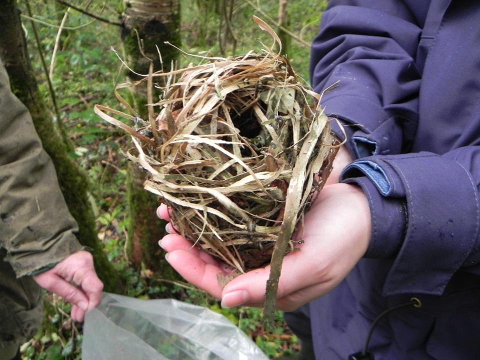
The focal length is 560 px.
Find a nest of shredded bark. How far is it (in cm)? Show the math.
Position in the image: (233, 153)
Edges: (195, 67), (281, 259)
Size in the image = √((281 - 195)² + (259 - 67)²) = 210 px
True size ≈ 15.5 cm
Depth = focal length · true size / size in the image = 560 · 15.5 / 210 = 41.3 cm
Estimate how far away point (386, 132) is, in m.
0.50
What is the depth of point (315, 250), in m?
0.40
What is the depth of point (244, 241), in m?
0.40
